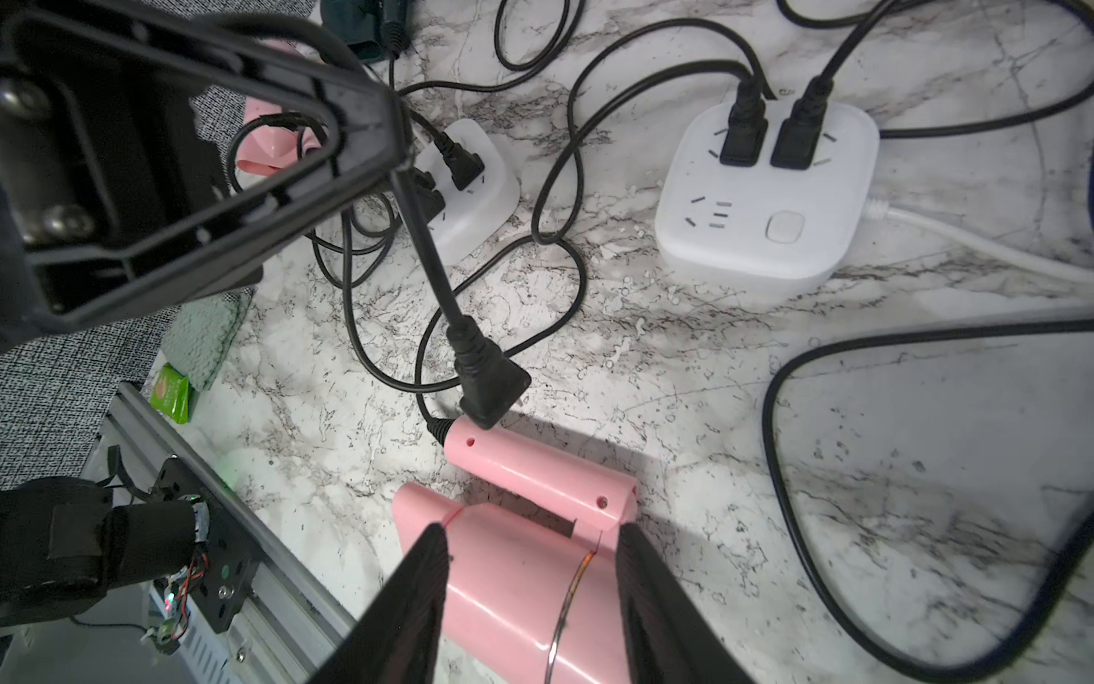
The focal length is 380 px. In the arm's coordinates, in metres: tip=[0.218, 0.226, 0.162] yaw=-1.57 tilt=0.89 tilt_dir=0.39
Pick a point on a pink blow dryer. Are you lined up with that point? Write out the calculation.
Pink blow dryer: pixel (533, 592)
Going straight down, the gripper lands at: (636, 512)
Gap right in the image ≈ -0.044 m
Gap up in the image ≈ -0.032 m
Image right, in the arm's axes = (cos(yaw), sin(yaw)) = (cos(-1.57), sin(-1.57)) = (0.001, -1.000)
Image up, in the arm's axes = (-sin(yaw), cos(yaw)) = (1.000, 0.001)
Move = gap right · image right + gap up · image up = -0.044 · (0.001, -1.000) + (-0.032) · (1.000, 0.001) = (-0.032, 0.044) m
Goal = tip + move = (0.218, 0.226) + (-0.032, 0.044) = (0.186, 0.270) m
Length of the move = √((-0.032)² + 0.044²) = 0.054 m
Lined up (within 0.02 m)? 0.054 ≥ 0.02, so no
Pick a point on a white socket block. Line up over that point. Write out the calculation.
White socket block: pixel (480, 207)
Going straight down, the gripper lands at: (636, 512)
Gap right in the image ≈ -0.099 m
Gap up in the image ≈ 0.200 m
Image right, in the arm's axes = (cos(yaw), sin(yaw)) = (cos(-1.57), sin(-1.57)) = (0.001, -1.000)
Image up, in the arm's axes = (-sin(yaw), cos(yaw)) = (1.000, 0.001)
Move = gap right · image right + gap up · image up = -0.099 · (0.001, -1.000) + 0.200 · (1.000, 0.001) = (0.200, 0.099) m
Goal = tip + move = (0.218, 0.226) + (0.200, 0.099) = (0.418, 0.325) m
Length of the move = √(0.200² + 0.099²) = 0.223 m
Lined up already (within 0.02 m)? 0.223 ≥ 0.02, so no
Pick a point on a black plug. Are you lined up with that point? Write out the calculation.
Black plug: pixel (799, 134)
Going straight down, the gripper lands at: (636, 512)
Gap right in the image ≈ 0.102 m
Gap up in the image ≈ 0.169 m
Image right, in the arm's axes = (cos(yaw), sin(yaw)) = (cos(-1.57), sin(-1.57)) = (0.001, -1.000)
Image up, in the arm's axes = (-sin(yaw), cos(yaw)) = (1.000, 0.001)
Move = gap right · image right + gap up · image up = 0.102 · (0.001, -1.000) + 0.169 · (1.000, 0.001) = (0.169, -0.102) m
Goal = tip + move = (0.218, 0.226) + (0.169, -0.102) = (0.387, 0.124) m
Length of the move = √(0.169² + (-0.102)²) = 0.197 m
Lined up (within 0.02 m)? 0.197 ≥ 0.02, so no
